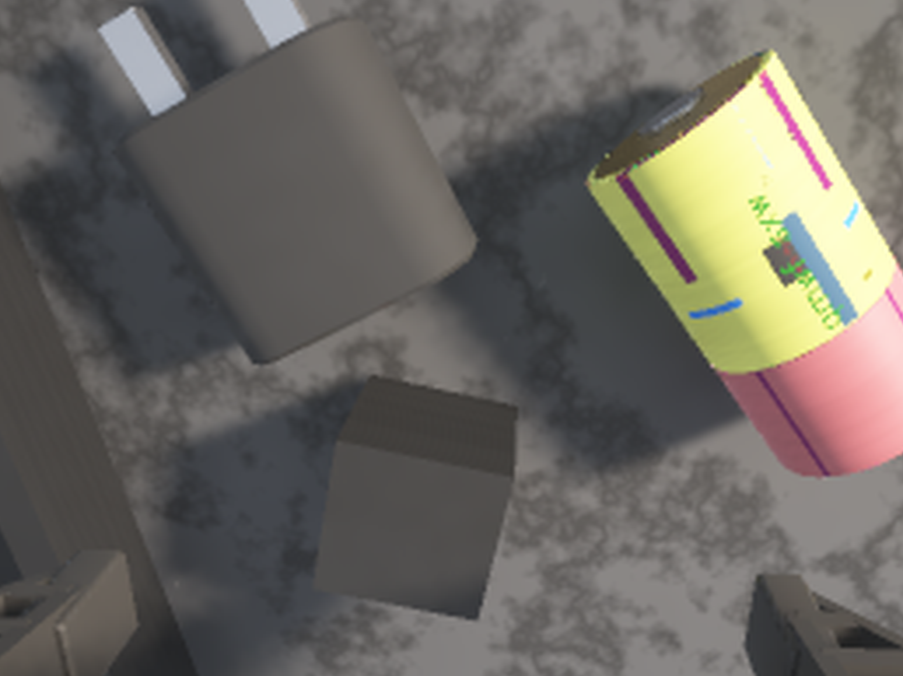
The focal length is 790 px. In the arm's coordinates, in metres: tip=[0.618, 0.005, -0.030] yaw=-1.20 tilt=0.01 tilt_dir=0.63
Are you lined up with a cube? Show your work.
Cube: at (418, 499)
Where the gripper would land: (453, 525)
Offset right in the picture ≈ -0.006 m
Offset up in the picture ≈ 0.004 m
Picture right, in the arm's axes = (cos(yaw), sin(yaw)) = (cos(-1.20), sin(-1.20)) = (0.362, -0.932)
Picture up, in the arm's axes = (-sin(yaw), cos(yaw)) = (0.932, 0.362)
Move = offset right · picture right + offset up · picture up = -0.006 · (0.362, -0.932) + 0.004 · (0.932, 0.362) = (0.002, 0.007) m
Target = tip + move = (0.618, 0.005) + (0.002, 0.007) = (0.620, 0.012) m
Distance to move = √(0.002² + 0.007²) = 0.007 m
Lined up (within 0.02 m)? 0.007 < 0.02, so yes
